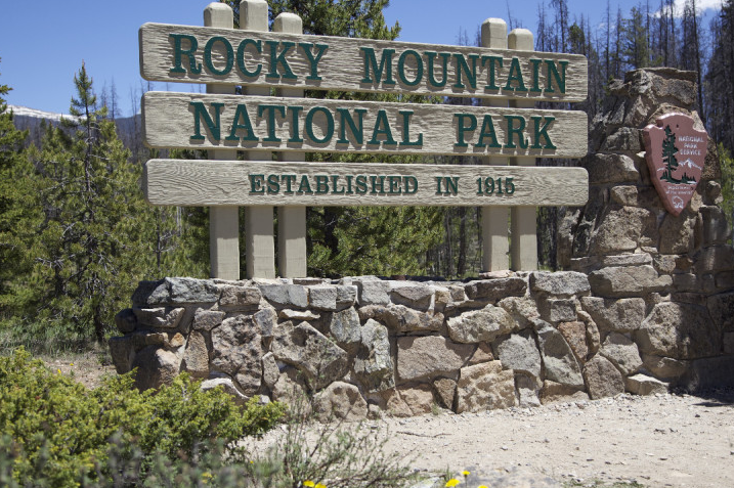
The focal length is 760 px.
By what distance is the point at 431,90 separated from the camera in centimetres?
652

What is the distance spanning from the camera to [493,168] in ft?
21.8

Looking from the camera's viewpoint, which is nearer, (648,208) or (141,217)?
(648,208)

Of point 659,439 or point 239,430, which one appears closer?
point 239,430

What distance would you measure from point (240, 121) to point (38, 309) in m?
7.42

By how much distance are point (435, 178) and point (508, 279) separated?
3.46ft

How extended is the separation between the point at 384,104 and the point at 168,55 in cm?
174

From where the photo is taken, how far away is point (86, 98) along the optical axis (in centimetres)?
1241

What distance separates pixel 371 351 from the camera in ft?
19.5

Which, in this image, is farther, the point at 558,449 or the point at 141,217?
the point at 141,217

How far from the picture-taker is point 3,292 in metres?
12.3

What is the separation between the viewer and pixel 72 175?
475 inches

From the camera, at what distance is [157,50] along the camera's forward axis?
563 centimetres

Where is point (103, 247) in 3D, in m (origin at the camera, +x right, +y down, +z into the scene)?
(-4.08, 0.05, 11.79)

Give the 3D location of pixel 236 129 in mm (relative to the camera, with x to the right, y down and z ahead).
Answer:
(-989, -870, 5827)

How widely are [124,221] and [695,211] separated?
8121 mm

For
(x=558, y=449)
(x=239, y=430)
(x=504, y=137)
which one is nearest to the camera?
(x=239, y=430)

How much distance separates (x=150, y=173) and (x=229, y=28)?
4.32 feet

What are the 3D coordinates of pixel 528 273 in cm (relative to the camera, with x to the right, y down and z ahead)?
(142, 26, 666)

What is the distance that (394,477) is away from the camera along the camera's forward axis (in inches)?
138

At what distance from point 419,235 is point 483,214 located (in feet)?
11.4

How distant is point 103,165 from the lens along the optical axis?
468 inches

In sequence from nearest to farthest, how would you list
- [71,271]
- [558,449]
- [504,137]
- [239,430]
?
[239,430], [558,449], [504,137], [71,271]
